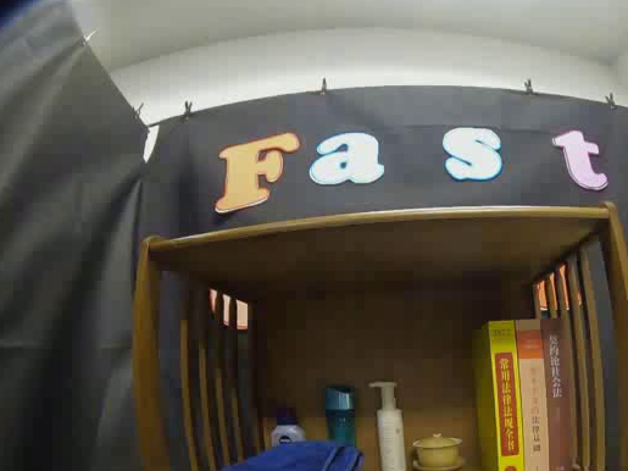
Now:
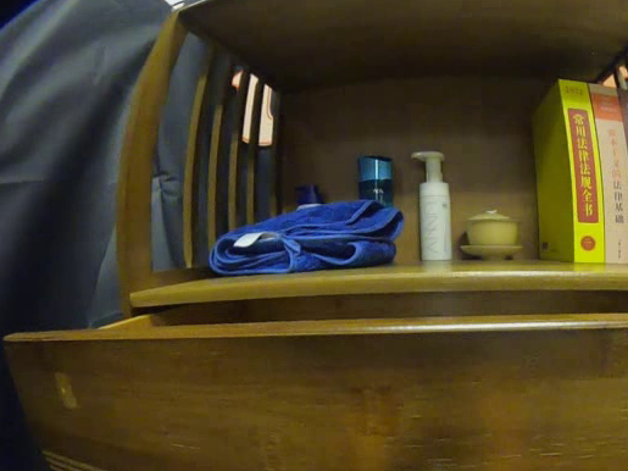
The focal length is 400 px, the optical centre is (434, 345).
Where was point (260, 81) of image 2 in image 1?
[232, 298]
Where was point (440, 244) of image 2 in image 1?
[396, 463]
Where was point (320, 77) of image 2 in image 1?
[284, 291]
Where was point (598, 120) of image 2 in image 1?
[521, 360]
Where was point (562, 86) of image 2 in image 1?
[491, 327]
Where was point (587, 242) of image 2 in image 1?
[509, 470]
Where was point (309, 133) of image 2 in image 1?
[279, 350]
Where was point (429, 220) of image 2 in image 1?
[386, 443]
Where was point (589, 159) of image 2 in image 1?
[512, 401]
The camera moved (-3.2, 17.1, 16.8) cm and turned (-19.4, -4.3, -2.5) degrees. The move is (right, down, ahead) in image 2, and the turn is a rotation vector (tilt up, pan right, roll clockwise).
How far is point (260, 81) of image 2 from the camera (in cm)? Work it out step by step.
In image 1: (232, 298)
Lens distortion: too large to triangulate
Depth ≈ 49.0 cm
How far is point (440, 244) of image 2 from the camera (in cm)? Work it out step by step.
In image 1: (396, 463)
Lens distortion: too large to triangulate
Depth ≈ 62.1 cm
